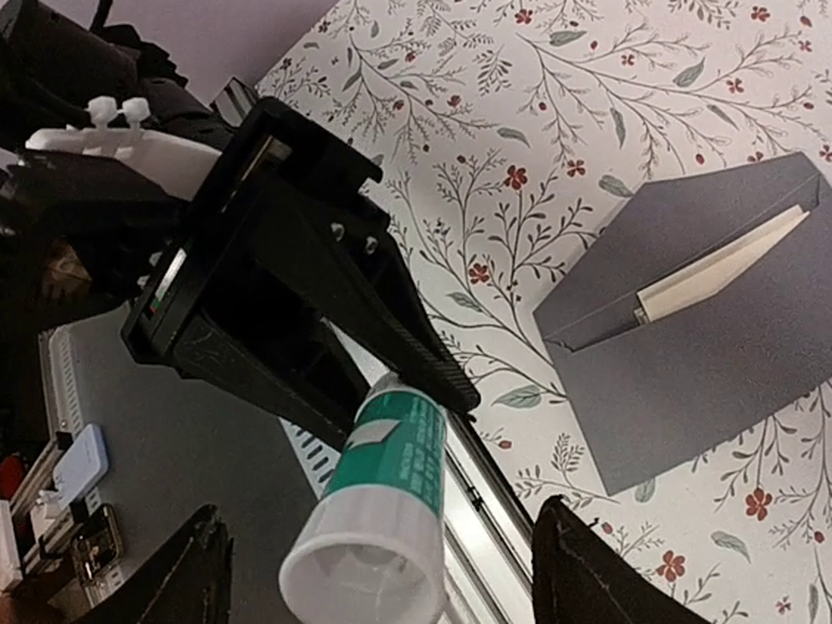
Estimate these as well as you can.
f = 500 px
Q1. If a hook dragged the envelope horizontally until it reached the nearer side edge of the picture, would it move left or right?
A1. Right.

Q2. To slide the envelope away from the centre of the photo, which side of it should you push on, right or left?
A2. Left.

